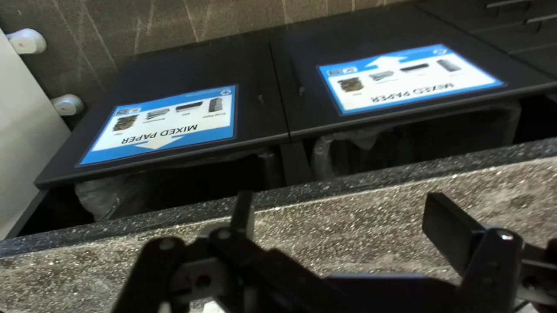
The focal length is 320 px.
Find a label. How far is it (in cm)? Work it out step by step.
Location: (412, 75)
Endpoints: (330, 90), (473, 64)
Apparent size = sqrt((473 - 330)^2 + (90 - 64)^2) = 145 px
Actual size: about 28.3 cm
Distance = focal length * actual size / apparent size = 320 * 28.3 / 145 = 62.5 cm
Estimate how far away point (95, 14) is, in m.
1.011
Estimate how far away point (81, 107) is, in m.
1.173
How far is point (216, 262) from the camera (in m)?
0.109
